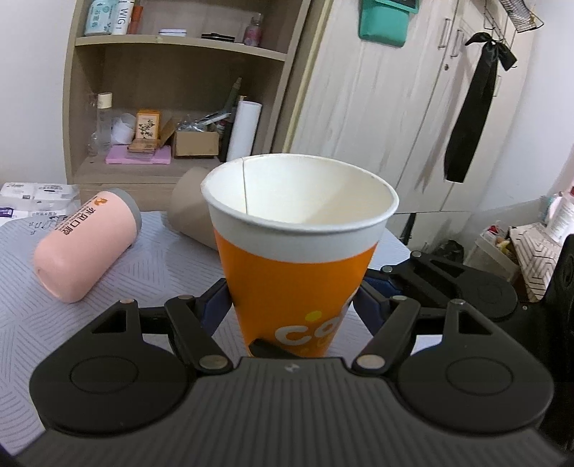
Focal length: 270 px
Q: How far away does the beige cup at (191, 212) sit from the point where this was shot, in inches? Format: JSON
A: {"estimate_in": 9.8}
Q: Can you see a cardboard box? Format: JSON
A: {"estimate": true}
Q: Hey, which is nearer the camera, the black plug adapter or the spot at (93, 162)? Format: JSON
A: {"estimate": null}
Q: How far from the spot at (479, 118) is the white paper roll at (244, 130), in inches? Format: JSON
A: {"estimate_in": 25.5}
Q: Hey, which is nearer the camera, the spot at (255, 303) or the spot at (299, 424)? Format: JSON
A: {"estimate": "spot at (299, 424)"}
Q: How far from the camera would you say the spot at (302, 68) is, in inches? Format: JSON
A: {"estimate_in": 19.2}
Q: Is a pink tumbler visible? Format: JSON
A: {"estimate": true}
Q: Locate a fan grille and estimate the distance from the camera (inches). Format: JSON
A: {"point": null, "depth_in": null}
